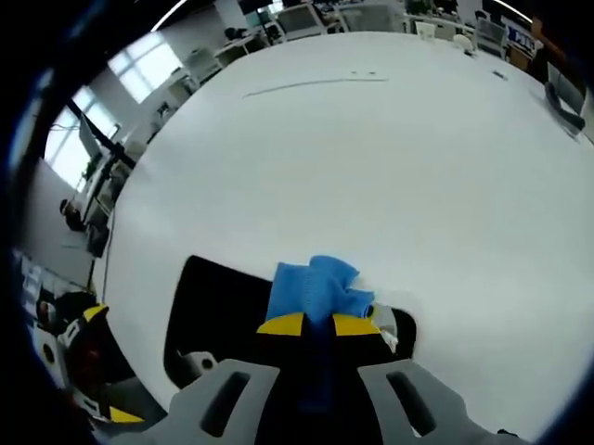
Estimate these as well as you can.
Operator: hey which is further back, the spot at pixel x=413, y=247 or the spot at pixel x=400, y=133
Return JSON.
Robot: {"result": "spot at pixel x=400, y=133"}
Operator: hey which is further back, the spot at pixel x=275, y=231 or the spot at pixel x=329, y=291
Return JSON.
Robot: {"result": "spot at pixel x=275, y=231"}
Operator: hey which is further back, the spot at pixel x=307, y=106 or the spot at pixel x=327, y=58
Return JSON.
Robot: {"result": "spot at pixel x=327, y=58"}
